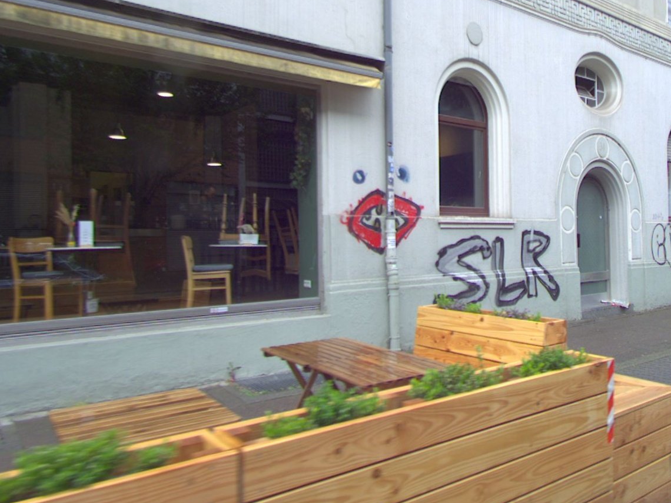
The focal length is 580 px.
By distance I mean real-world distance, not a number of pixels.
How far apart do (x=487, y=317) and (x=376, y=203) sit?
228 centimetres

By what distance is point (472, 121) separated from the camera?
8156mm

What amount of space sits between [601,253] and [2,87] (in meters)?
10.1

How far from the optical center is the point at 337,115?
6.63 m

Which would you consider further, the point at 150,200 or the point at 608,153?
the point at 150,200

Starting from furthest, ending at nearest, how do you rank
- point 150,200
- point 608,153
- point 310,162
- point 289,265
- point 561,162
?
point 150,200 → point 608,153 → point 561,162 → point 289,265 → point 310,162

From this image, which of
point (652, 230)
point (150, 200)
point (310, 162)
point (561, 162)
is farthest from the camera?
point (150, 200)

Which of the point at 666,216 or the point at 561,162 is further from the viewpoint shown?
the point at 666,216

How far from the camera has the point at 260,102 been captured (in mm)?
11224

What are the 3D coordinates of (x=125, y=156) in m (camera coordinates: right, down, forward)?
(-3.96, -1.77, 11.76)

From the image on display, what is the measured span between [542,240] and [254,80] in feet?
15.7

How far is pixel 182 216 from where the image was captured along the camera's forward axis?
9026 mm

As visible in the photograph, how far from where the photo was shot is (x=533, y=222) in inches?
331

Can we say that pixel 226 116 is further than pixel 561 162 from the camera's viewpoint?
Yes

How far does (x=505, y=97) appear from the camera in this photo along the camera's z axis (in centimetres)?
819

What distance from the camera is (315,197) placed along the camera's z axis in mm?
6678

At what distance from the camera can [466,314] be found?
24.8 ft

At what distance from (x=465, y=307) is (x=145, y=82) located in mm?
6880

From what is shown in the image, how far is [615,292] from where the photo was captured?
1006cm

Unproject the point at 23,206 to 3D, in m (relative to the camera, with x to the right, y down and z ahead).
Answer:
(-4.44, -0.64, 9.12)

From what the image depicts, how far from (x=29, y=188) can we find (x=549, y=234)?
7.70m

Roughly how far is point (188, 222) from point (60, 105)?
385 centimetres

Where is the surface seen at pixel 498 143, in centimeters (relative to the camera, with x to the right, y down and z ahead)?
(238, -152, 825)
